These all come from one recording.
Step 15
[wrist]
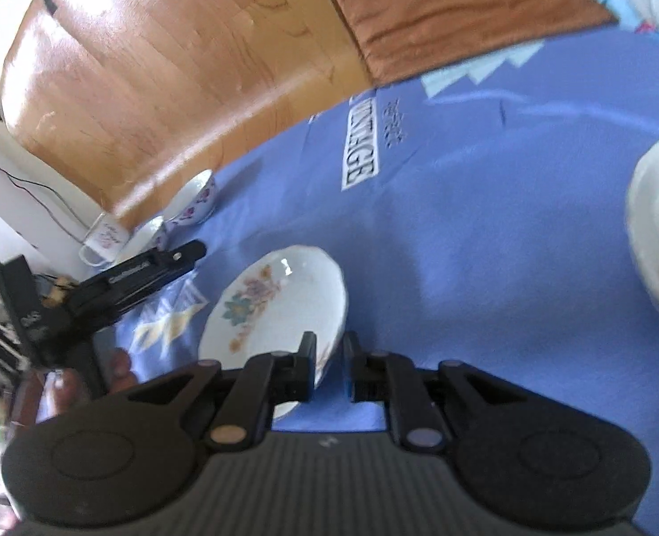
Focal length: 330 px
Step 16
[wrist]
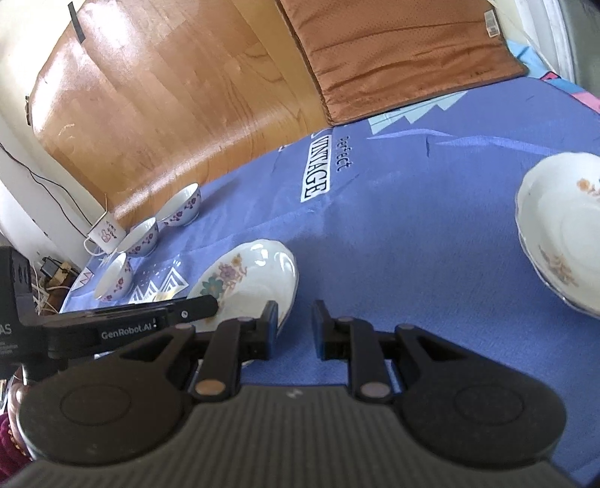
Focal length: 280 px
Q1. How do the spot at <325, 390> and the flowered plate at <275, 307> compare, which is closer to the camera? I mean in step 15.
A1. the spot at <325, 390>

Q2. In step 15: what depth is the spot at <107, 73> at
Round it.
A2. 0.42 metres

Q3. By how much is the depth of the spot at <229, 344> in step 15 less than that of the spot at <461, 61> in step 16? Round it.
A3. 0.15 metres

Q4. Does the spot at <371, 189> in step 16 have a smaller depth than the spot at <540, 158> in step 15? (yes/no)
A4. no

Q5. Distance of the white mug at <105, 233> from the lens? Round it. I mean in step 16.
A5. 0.61 metres

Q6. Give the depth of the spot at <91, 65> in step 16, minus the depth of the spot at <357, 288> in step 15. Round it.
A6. 0.22 metres

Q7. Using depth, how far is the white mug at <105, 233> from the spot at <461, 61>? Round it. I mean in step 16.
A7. 0.87 metres

